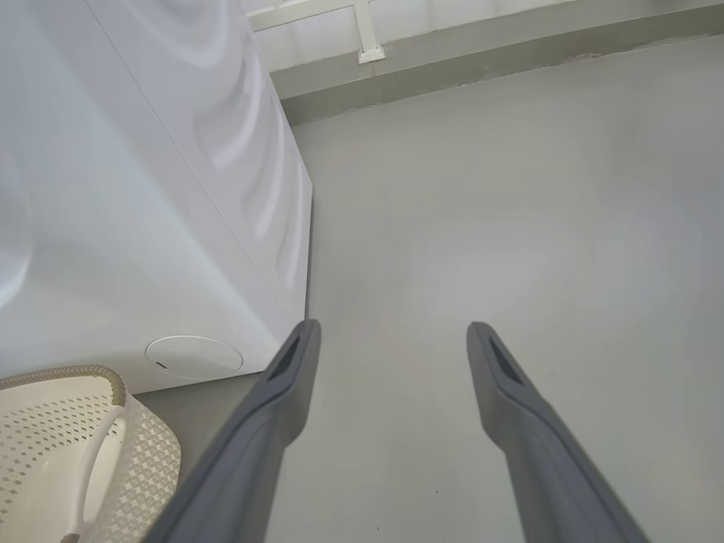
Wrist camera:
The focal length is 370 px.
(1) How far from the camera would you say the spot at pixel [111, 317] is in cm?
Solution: approximately 37.8 cm
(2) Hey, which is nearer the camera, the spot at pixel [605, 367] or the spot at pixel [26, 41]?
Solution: the spot at pixel [26, 41]
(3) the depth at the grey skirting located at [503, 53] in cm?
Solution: approximately 81.9 cm
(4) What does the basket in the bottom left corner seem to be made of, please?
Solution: It seems to be made of plastic.
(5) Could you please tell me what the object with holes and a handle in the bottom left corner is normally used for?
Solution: It is normally used for holding and carrying things such as laundry.
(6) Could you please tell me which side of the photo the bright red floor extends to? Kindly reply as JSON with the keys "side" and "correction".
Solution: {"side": "right", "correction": "The floor is grey, not bright red."}
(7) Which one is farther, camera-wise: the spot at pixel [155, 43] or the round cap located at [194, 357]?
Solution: the round cap located at [194, 357]
